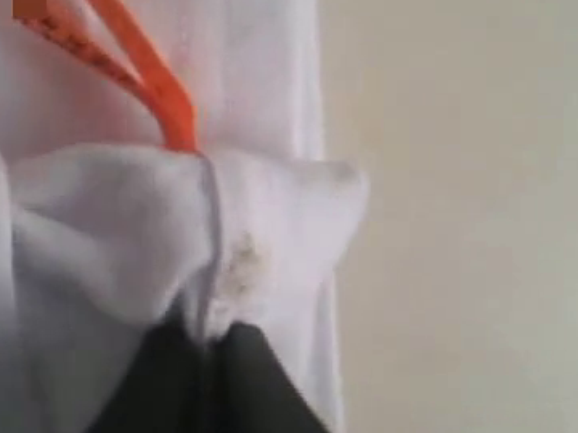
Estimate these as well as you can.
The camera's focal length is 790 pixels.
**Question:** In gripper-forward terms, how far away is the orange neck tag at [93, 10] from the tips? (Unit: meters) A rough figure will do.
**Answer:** 0.03 meters forward.

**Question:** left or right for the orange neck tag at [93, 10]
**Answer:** Left for the orange neck tag at [93, 10].

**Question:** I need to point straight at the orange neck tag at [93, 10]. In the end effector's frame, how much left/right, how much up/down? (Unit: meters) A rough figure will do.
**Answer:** Shift 0.02 meters left and 0.05 meters up.

